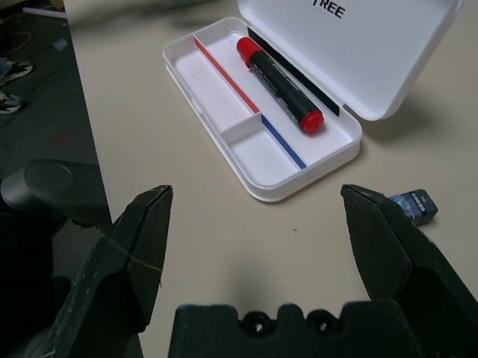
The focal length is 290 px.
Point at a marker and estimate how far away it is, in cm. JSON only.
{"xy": [297, 106], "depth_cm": 20.4}
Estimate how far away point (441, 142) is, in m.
0.189
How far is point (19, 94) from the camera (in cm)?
172.9
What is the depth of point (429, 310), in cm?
7.2
